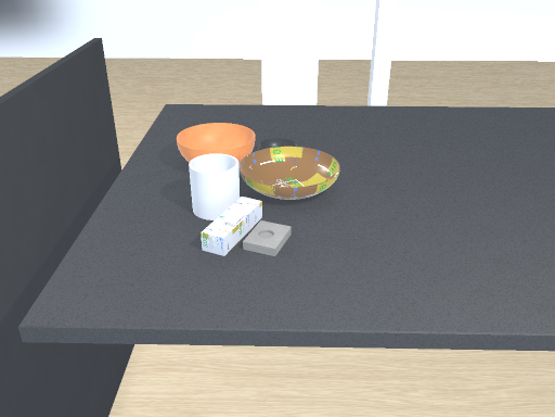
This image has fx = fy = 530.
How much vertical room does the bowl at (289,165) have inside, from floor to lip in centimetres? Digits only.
4.8
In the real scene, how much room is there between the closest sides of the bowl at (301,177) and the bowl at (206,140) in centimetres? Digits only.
0.8
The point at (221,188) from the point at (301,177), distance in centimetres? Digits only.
22.6
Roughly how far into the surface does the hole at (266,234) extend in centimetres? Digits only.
0.5
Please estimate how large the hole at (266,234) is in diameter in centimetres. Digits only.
2.6
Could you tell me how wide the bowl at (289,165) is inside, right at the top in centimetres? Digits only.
18.9
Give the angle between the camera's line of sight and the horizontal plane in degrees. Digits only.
29
